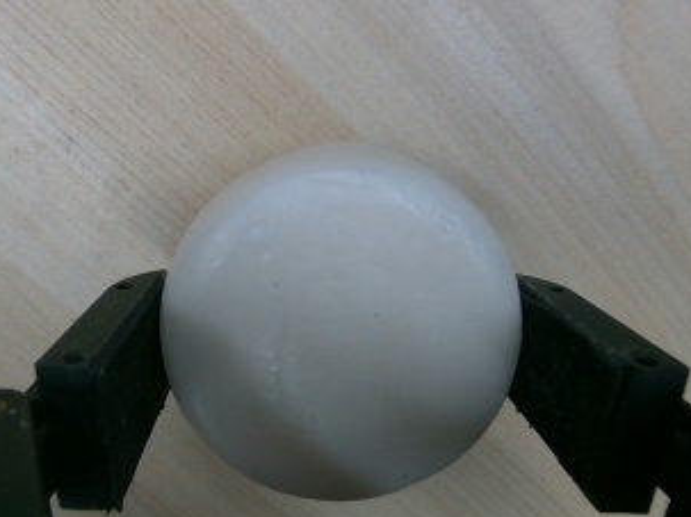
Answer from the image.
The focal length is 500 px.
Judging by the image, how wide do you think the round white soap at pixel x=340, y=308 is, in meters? 0.058 m
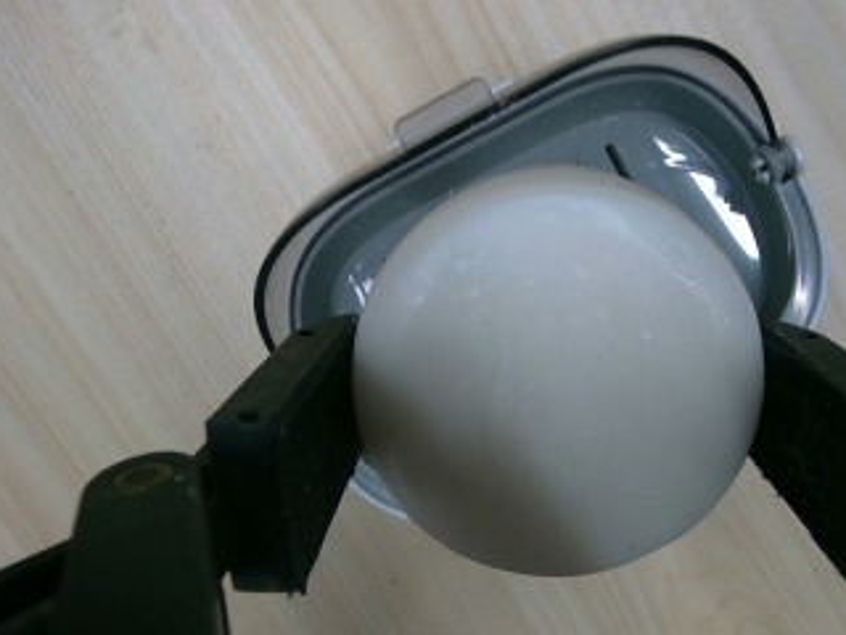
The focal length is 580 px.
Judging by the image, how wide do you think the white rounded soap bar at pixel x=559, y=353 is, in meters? 0.058 m
